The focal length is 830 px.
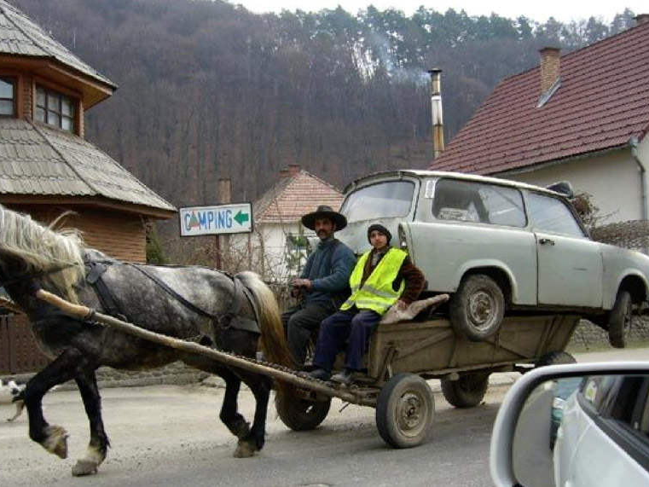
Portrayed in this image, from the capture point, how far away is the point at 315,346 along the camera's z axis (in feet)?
25.6

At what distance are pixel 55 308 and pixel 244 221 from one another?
19.6ft

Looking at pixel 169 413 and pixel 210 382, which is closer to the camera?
pixel 169 413

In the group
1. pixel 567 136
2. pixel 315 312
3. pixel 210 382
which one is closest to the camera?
pixel 315 312

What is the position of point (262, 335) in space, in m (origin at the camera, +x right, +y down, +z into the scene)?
(-0.55, 0.82, 7.37)

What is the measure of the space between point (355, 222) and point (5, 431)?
4716mm

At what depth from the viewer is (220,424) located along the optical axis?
9571 mm

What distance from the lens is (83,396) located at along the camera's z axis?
642cm

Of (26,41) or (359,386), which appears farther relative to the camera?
(26,41)

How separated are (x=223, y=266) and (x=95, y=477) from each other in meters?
9.75

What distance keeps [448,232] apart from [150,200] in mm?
12559

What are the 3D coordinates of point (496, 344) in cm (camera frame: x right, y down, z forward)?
(171, 100, 824)

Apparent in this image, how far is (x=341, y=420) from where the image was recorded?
9306mm

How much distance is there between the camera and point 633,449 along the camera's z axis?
2.07 meters

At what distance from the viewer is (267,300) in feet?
24.1

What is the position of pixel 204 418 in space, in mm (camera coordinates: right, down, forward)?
(-1469, 2136, 10140)

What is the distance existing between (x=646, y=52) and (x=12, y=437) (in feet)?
63.5

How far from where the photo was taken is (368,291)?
23.9 ft

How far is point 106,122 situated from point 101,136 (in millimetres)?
2510

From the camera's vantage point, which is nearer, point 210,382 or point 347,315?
point 347,315

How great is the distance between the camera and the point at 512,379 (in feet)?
41.6

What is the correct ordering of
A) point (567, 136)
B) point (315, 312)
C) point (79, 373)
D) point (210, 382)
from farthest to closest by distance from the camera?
1. point (567, 136)
2. point (210, 382)
3. point (315, 312)
4. point (79, 373)

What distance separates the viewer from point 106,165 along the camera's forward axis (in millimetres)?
19063
